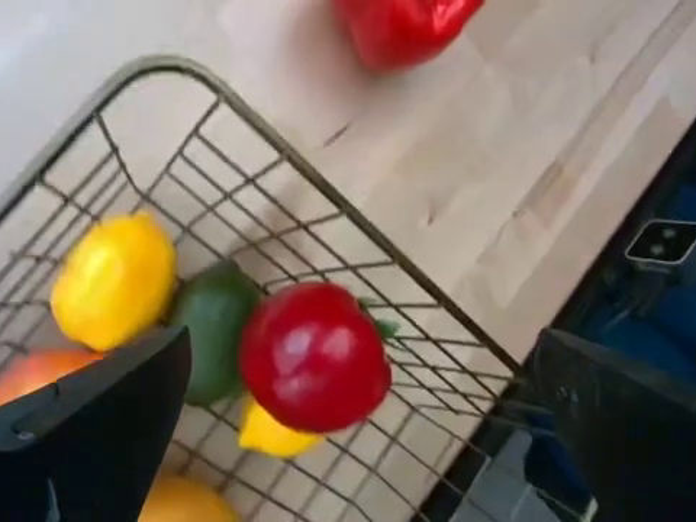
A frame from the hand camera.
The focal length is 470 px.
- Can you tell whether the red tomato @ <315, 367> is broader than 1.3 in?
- Yes.
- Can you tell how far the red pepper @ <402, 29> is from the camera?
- 24 cm.
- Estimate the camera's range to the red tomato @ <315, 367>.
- 18 cm.
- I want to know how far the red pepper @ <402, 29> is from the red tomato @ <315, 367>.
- 18 cm.
